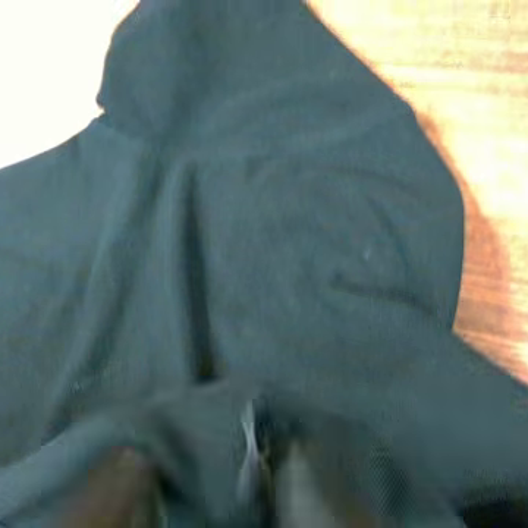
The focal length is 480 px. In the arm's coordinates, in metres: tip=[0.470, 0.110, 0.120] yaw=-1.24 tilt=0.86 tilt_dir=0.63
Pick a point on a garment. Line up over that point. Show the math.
Garment: pixel (167, 294)
Going straight down, the gripper lands at: (317, 446)
Error right in the picture ≈ -0.076 m
Error up in the picture ≈ 0.078 m
Picture right, in the arm's axes = (cos(yaw), sin(yaw)) = (cos(-1.24), sin(-1.24)) = (0.325, -0.946)
Picture up, in the arm's axes = (-sin(yaw), cos(yaw)) = (0.946, 0.325)
Move = error right × picture right + error up × picture up = -0.076 × (0.325, -0.946) + 0.078 × (0.946, 0.325) = (0.049, 0.097) m
New position = tip + move = (0.470, 0.110) + (0.049, 0.097) = (0.519, 0.207) m
Length of the move = √(0.049² + 0.097²) = 0.109 m
Already lined up (within 0.02 m)? 0.109 ≥ 0.02, so no
